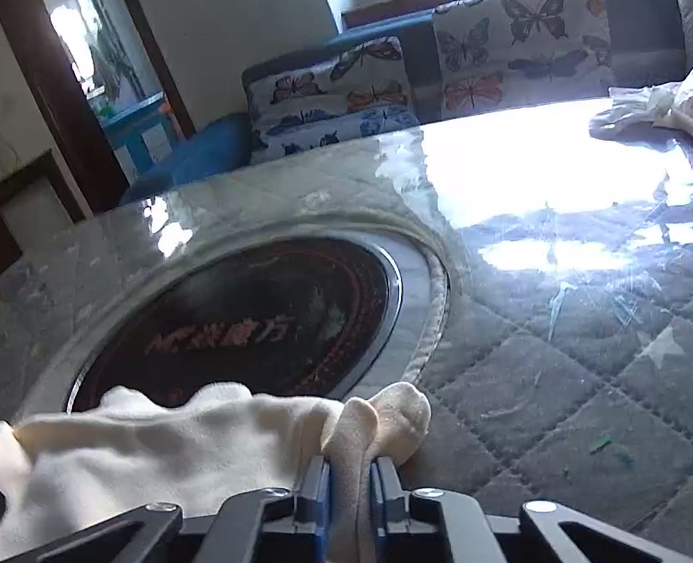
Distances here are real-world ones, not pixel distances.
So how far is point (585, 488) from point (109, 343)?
338 millimetres

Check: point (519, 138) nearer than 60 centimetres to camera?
yep

